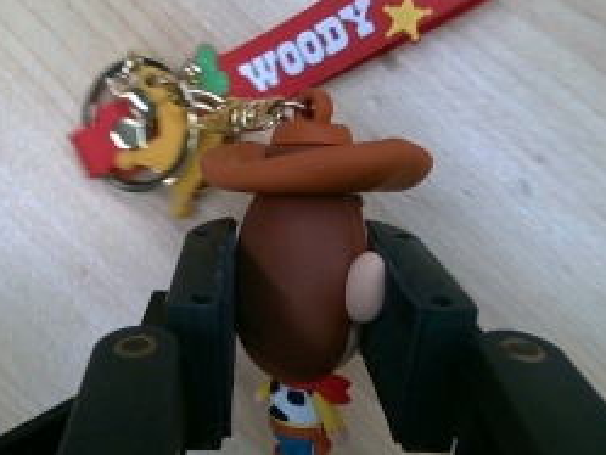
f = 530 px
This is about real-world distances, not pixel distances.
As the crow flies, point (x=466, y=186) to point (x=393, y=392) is 6.7 centimetres.
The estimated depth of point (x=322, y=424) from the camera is 8.6 centimetres.
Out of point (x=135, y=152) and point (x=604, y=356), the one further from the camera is point (x=604, y=356).
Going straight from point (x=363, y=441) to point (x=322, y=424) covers 4.9 centimetres.
